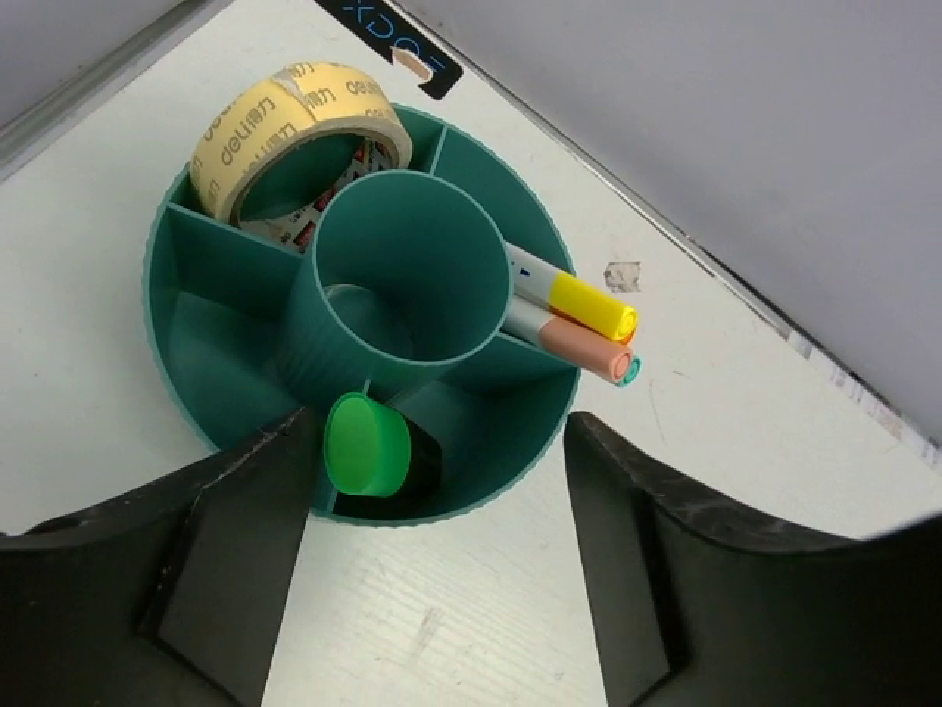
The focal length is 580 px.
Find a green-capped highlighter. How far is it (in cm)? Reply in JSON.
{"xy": [380, 455], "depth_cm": 15.0}
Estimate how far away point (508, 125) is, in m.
0.356
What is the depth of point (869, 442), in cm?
41.4
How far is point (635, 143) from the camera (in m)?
0.381
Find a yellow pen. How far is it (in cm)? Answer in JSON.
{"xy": [570, 298], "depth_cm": 19.6}
